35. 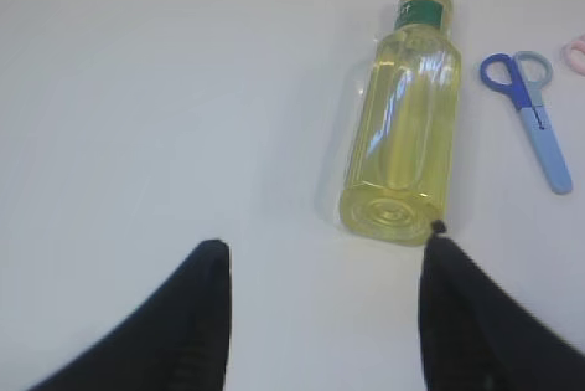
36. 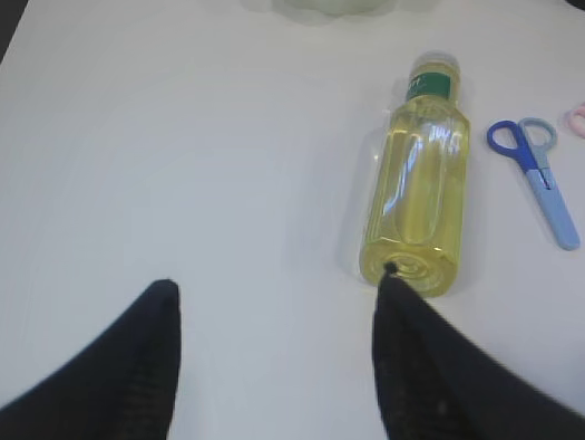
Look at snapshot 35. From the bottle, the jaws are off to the left as seen in the photo.
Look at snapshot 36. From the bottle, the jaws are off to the left as seen in the photo.
